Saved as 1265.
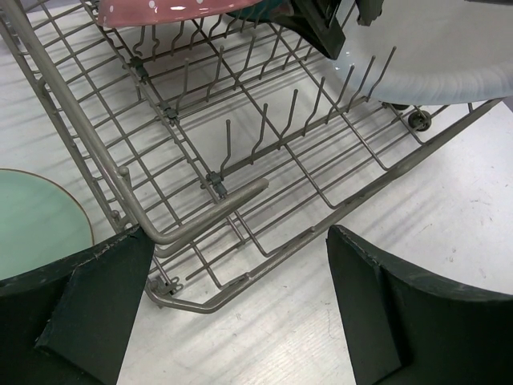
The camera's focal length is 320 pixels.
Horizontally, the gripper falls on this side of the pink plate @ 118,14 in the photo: right
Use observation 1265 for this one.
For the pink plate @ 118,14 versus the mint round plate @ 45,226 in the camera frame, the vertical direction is up.
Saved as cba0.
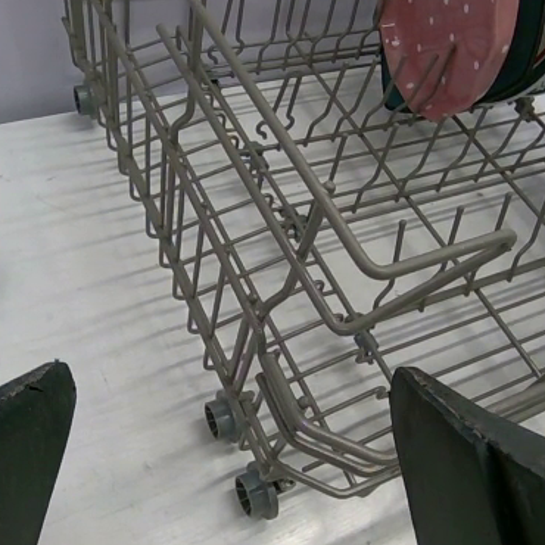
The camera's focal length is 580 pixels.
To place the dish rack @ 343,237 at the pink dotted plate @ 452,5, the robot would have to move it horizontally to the right in the image.
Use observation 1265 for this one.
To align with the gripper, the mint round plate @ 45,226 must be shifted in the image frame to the right.
